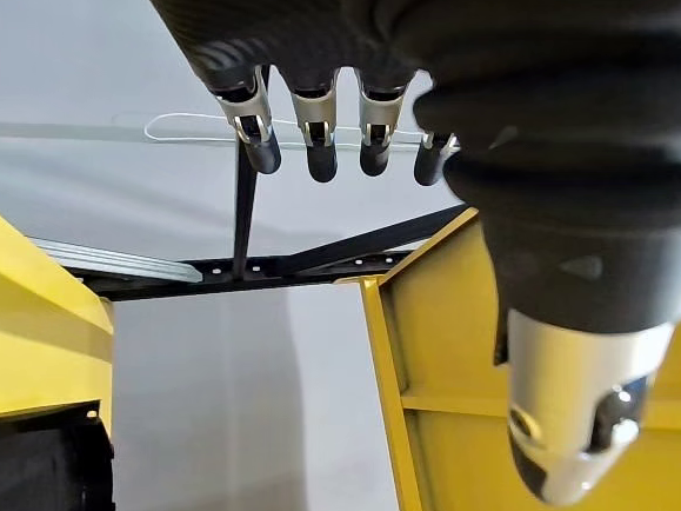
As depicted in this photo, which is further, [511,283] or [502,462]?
[502,462]

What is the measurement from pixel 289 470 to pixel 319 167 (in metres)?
0.639

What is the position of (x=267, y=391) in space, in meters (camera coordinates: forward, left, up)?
(0.683, 0.138, -0.258)

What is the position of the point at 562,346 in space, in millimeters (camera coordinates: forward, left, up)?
(68, -41, -17)

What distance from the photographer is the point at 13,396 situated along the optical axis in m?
0.210

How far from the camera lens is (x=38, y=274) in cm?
25.8

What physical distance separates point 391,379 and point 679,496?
28.3cm

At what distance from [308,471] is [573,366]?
71.0 centimetres

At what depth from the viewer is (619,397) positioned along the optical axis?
0.067 m

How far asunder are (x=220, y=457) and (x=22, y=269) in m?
0.518

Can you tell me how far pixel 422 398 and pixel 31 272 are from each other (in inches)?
15.10

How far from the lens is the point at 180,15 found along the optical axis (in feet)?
0.278

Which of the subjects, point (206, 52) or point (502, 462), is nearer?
point (206, 52)

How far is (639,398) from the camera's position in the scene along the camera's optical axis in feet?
0.221

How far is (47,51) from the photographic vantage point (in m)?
0.776

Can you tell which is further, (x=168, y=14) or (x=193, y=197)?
(x=193, y=197)

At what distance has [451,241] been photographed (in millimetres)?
395

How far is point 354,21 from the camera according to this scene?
0.239 feet

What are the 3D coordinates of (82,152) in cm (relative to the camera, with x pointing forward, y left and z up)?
(73.5, 50.7, 20.2)

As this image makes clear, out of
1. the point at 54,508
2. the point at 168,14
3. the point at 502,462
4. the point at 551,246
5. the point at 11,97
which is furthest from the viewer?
the point at 11,97

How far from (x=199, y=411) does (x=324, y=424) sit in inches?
9.11

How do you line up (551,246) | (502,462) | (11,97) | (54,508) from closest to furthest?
(551,246), (54,508), (502,462), (11,97)

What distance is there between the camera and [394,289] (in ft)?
1.628
